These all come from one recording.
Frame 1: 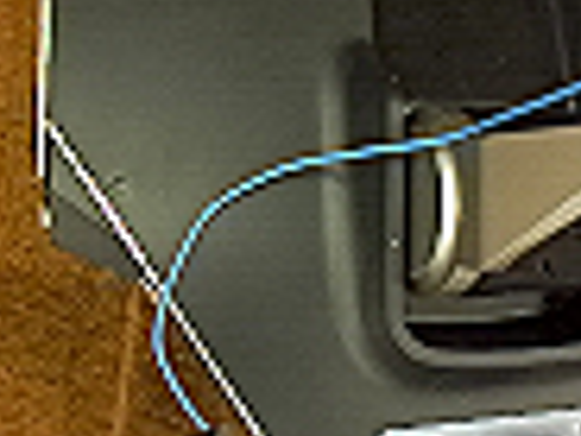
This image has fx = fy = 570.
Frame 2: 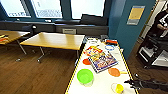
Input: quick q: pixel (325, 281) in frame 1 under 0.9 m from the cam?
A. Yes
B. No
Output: A.
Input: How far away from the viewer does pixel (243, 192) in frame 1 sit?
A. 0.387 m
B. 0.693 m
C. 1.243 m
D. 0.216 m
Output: A.
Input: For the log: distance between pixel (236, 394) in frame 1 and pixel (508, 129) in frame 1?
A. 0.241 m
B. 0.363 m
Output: A.
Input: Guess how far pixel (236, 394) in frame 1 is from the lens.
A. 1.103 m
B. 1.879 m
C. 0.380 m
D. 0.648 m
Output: C.
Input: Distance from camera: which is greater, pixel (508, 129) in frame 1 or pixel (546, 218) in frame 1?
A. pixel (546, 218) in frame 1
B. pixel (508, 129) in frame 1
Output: B.
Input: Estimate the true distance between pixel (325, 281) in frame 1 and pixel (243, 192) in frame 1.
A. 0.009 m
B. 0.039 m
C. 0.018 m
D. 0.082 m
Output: D.
